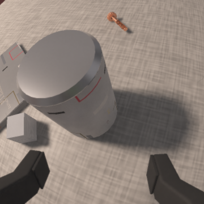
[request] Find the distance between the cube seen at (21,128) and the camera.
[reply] The image puts the cube seen at (21,128) at a depth of 7.3 in.
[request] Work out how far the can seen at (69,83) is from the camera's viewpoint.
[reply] The range from the camera to the can seen at (69,83) is 4.0 in.
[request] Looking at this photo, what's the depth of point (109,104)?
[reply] The z-distance from the camera to point (109,104) is 6.0 in.
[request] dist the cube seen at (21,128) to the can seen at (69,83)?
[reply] As the crow flies, the cube seen at (21,128) to the can seen at (69,83) is 5.0 in.
